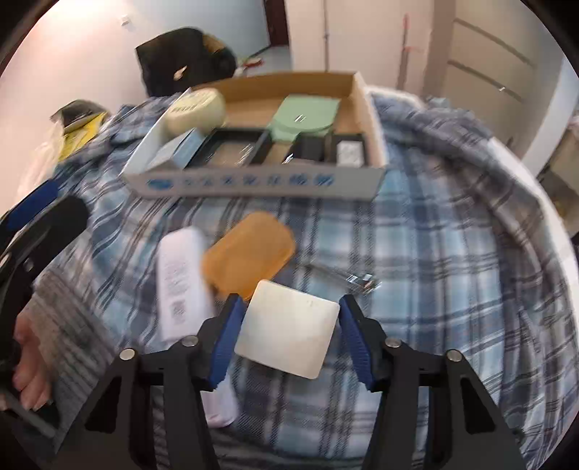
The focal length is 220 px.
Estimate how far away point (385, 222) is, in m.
0.162
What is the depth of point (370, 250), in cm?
15.2
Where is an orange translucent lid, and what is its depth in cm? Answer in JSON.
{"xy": [256, 248], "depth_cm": 14.1}
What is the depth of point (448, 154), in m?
0.176
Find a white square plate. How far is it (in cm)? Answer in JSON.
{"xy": [286, 332], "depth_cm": 11.0}
